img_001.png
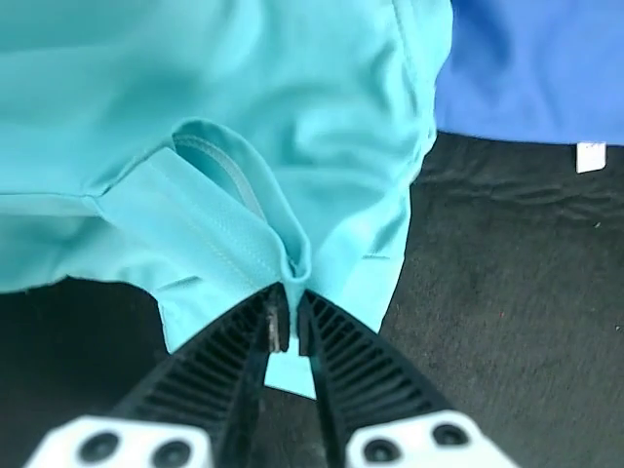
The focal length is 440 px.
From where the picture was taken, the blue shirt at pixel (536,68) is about 0.211m away.
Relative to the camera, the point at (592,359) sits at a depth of 0.272m.
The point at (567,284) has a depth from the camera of 0.261m.
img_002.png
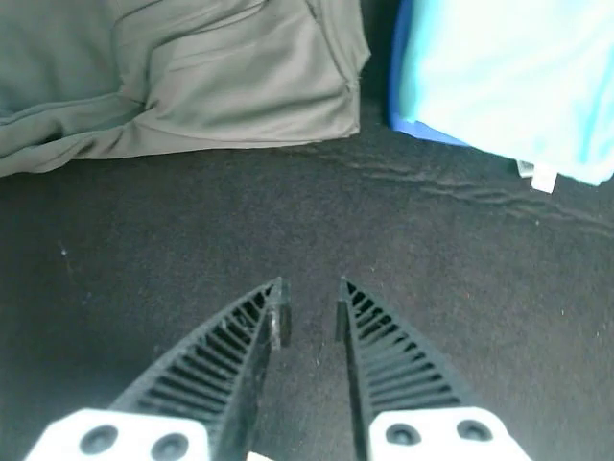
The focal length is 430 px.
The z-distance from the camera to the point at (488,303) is 0.308m.
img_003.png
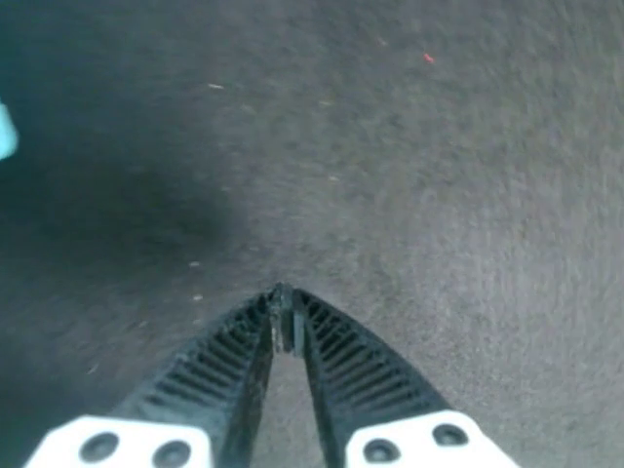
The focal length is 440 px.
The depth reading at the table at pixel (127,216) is 0.154m.
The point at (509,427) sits 0.183m from the camera.
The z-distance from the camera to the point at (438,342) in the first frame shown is 0.267m.
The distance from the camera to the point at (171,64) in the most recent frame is 0.146m.
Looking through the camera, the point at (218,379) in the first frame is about 0.094m away.
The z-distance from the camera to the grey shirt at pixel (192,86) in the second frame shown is 0.276m.
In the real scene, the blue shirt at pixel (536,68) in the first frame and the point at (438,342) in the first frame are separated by 0.158m, point to point.
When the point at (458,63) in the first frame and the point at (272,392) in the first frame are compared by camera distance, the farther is the point at (272,392) in the first frame.
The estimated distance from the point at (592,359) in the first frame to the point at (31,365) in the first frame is 0.342m.
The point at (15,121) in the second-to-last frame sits 0.267m from the camera.
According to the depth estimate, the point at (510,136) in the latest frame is 0.160m from the camera.
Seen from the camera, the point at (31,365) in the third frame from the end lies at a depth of 0.266m.
